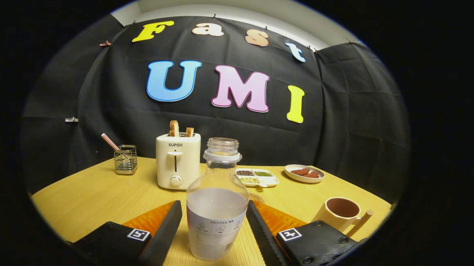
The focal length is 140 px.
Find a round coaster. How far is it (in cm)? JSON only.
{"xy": [255, 197], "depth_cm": 34.4}
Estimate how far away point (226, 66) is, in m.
0.632
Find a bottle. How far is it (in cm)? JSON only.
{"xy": [218, 196], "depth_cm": 10.8}
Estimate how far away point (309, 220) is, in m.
0.212
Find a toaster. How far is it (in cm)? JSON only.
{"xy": [178, 149], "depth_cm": 30.9}
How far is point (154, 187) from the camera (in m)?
0.338
